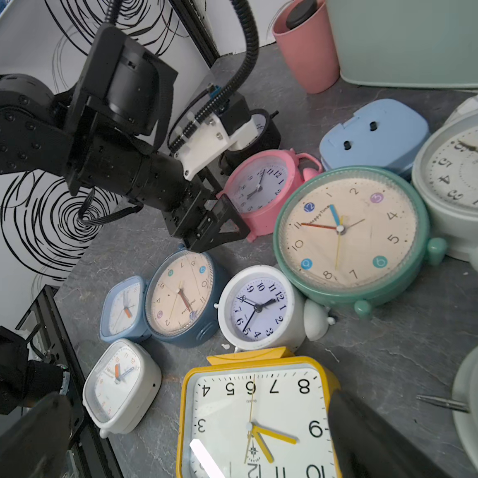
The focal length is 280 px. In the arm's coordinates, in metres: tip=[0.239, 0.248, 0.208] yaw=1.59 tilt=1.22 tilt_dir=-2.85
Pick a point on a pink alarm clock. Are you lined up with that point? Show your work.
Pink alarm clock: pixel (263, 181)
Going straight down, the gripper lands at: (344, 450)
Gap right in the image ~ -0.009 m
Gap up in the image ~ 0.264 m
Image right, in the arm's axes = (cos(yaw), sin(yaw)) = (cos(1.59), sin(1.59)) = (-0.019, 1.000)
Image up, in the arm's axes = (-sin(yaw), cos(yaw)) = (-1.000, -0.019)
Move = gap right * image right + gap up * image up = -0.009 * (-0.019, 1.000) + 0.264 * (-1.000, -0.019) = (-0.264, -0.014) m
Goal = tip + move = (0.239, 0.248) + (-0.264, -0.014) = (-0.025, 0.234) m
Length of the move = sqrt((-0.264)**2 + (-0.014)**2) = 0.264 m
Lined up (within 0.02 m)? 0.264 >= 0.02, so no
